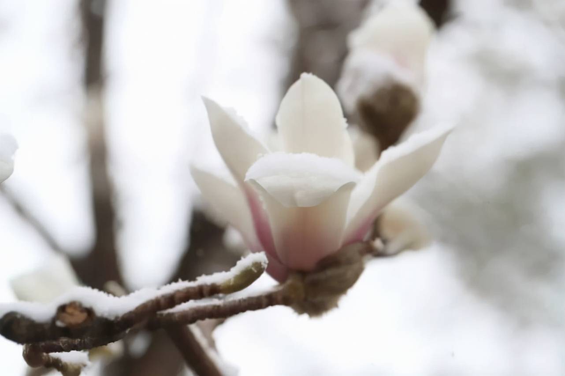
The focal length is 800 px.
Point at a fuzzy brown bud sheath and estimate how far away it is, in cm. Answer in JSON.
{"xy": [330, 279], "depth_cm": 28.2}
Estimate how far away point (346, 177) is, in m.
0.245
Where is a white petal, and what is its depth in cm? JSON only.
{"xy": [392, 178], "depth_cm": 27.6}
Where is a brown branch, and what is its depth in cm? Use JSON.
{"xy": [224, 308], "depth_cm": 25.1}
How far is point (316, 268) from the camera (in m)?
0.288
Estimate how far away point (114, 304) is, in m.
0.228
